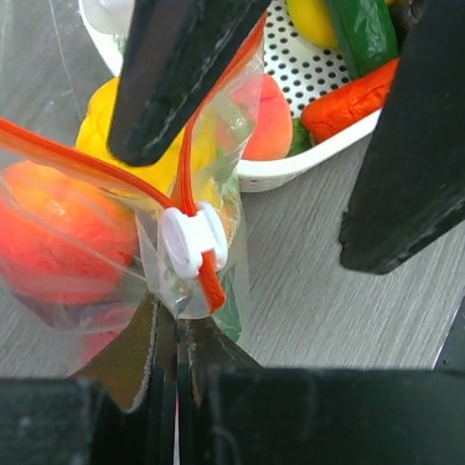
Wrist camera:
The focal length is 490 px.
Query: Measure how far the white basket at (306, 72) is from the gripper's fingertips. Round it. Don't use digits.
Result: thirteen inches
